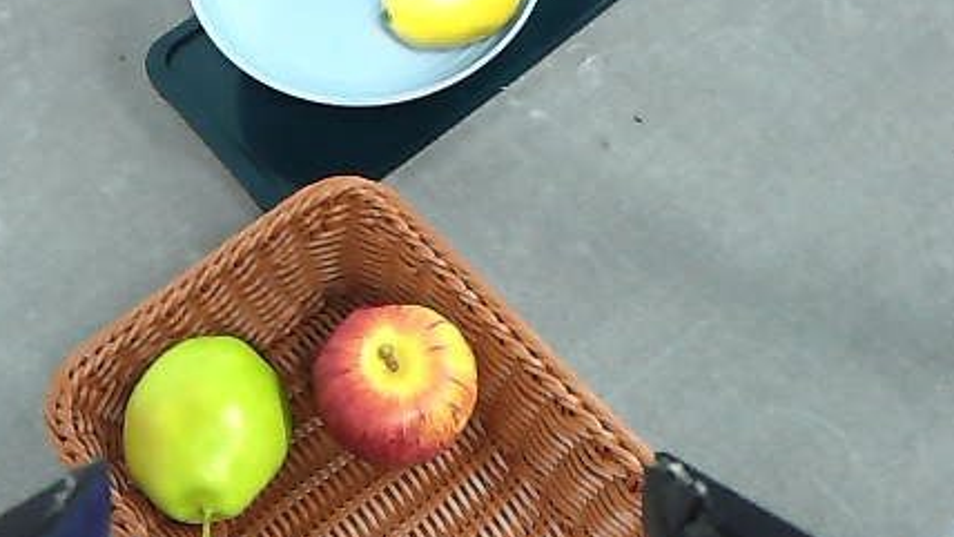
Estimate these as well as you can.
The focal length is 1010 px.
To give the green fruit at pixel x=203, y=426 more sideways clearance from the apple, which way should the green fruit at pixel x=203, y=426 be slid in the image, left or right?

left

If the camera were pointing due north, would the green fruit at pixel x=203, y=426 be east or west of the apple?

west

